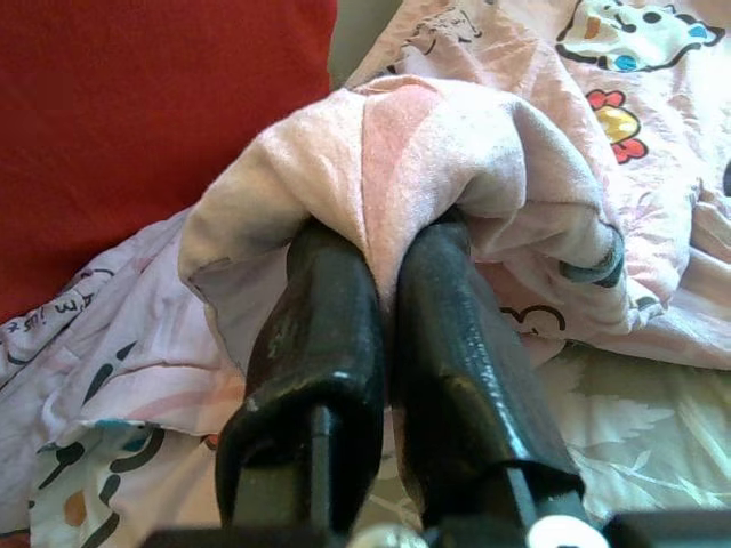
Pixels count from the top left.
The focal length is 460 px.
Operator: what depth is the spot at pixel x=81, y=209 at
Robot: 415 millimeters.
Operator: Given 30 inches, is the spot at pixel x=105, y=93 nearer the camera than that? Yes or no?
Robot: Yes.
